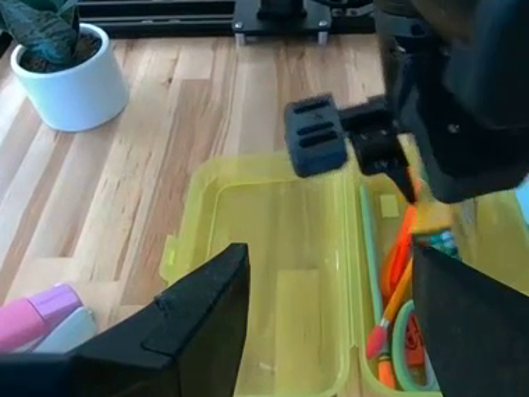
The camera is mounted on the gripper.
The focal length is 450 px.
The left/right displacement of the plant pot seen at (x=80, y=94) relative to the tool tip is 23 centimetres left.
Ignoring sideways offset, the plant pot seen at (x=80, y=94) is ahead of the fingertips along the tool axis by 36 centimetres.
